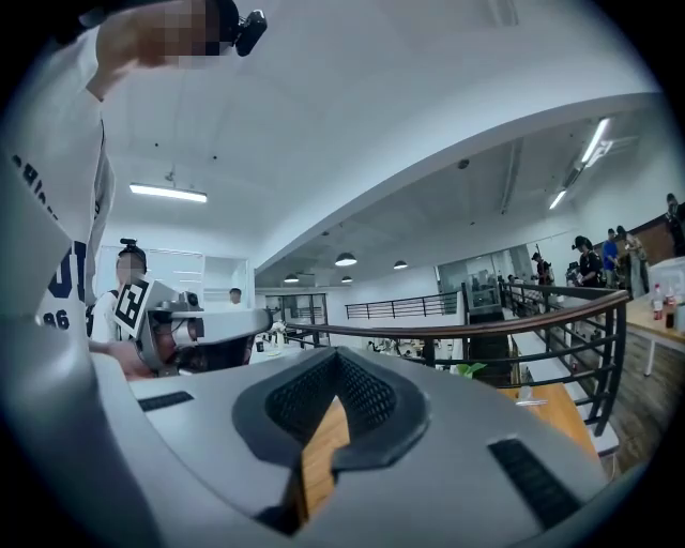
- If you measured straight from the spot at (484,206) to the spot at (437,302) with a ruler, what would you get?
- 375 centimeters.
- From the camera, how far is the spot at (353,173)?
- 146 centimeters.
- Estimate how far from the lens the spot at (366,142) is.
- 138 centimeters.
